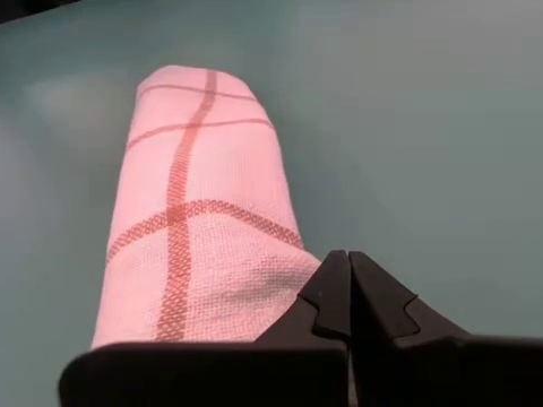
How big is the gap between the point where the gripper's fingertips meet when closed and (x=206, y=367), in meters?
0.077

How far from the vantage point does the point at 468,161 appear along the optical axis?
165 millimetres

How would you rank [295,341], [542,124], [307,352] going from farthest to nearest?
[542,124] > [295,341] > [307,352]

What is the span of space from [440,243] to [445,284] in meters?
0.018

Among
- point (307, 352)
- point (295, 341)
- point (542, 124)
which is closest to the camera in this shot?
point (307, 352)

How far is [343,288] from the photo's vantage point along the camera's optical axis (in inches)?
3.06

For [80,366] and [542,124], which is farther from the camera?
[542,124]

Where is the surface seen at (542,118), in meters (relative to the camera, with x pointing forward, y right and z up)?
(0.172, 0.137, 0.043)

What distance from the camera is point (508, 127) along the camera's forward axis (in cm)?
17.4

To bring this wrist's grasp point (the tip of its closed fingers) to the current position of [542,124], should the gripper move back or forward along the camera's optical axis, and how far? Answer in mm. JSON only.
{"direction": "forward", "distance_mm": 62}

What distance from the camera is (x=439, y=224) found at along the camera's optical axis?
0.146m

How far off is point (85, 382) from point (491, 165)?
175 millimetres

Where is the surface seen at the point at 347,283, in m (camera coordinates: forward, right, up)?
(0.081, 0.017, -0.018)

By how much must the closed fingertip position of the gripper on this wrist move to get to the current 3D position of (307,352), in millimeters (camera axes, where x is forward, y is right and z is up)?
(-73, -18, 5)

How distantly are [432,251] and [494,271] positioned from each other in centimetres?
2.3

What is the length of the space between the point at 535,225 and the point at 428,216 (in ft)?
0.133

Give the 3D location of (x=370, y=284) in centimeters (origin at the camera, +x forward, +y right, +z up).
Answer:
(7.9, 2.2, -1.8)

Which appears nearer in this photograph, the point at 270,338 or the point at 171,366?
the point at 171,366

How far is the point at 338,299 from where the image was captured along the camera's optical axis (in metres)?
0.073

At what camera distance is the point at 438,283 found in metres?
0.130

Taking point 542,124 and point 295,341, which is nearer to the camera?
point 295,341

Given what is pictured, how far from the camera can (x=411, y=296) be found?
0.237ft

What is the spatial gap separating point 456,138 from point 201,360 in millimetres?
181

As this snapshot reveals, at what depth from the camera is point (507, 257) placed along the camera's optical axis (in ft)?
0.421

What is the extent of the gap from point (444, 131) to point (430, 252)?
78mm

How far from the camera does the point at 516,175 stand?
15.2 cm
